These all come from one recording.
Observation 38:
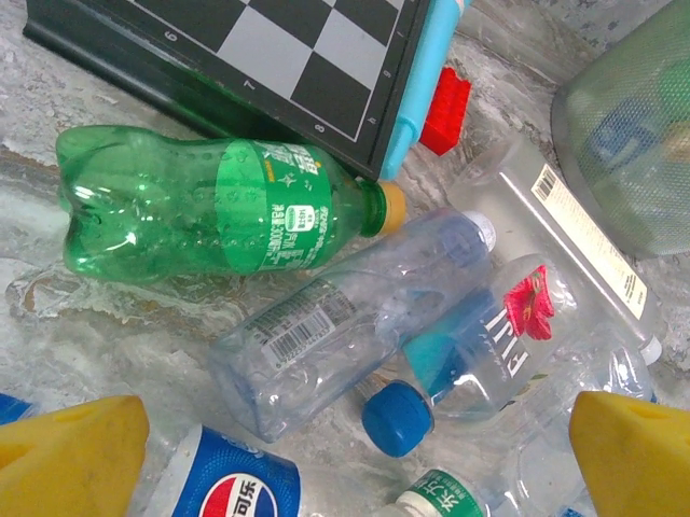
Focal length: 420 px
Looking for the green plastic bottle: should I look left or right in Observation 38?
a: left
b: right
a
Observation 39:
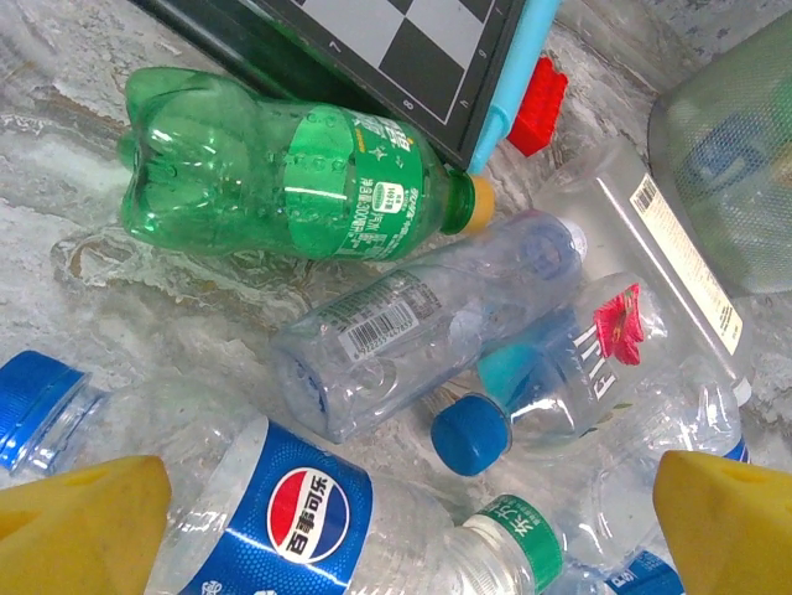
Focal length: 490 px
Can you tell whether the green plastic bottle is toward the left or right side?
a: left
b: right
a
